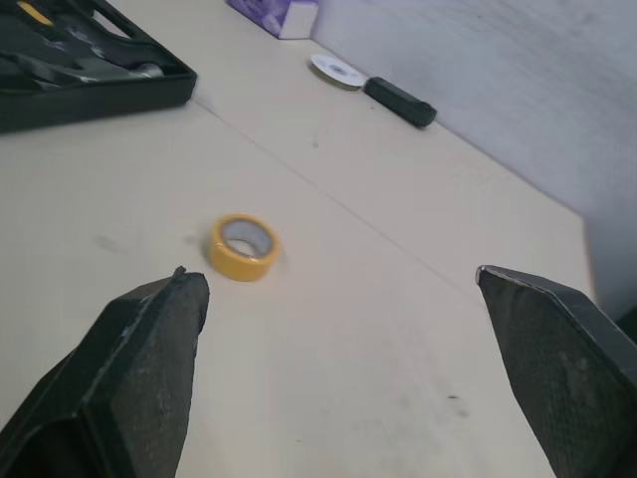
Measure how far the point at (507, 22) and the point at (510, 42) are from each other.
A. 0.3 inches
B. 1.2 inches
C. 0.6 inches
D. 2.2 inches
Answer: B
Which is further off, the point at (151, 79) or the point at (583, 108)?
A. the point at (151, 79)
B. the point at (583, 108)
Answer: B
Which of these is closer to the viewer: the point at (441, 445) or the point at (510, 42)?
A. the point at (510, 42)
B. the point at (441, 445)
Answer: B
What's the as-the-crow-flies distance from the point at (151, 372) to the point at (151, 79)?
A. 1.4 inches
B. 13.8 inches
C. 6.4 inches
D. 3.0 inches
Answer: B
